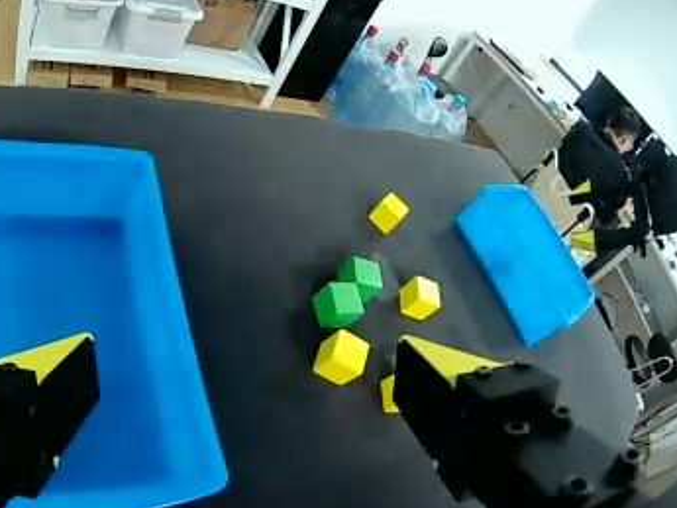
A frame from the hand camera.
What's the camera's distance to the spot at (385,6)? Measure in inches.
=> 79.6 inches
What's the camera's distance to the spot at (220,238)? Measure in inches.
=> 13.9 inches
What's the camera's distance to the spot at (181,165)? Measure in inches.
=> 14.6 inches
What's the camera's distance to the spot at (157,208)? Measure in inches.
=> 9.7 inches
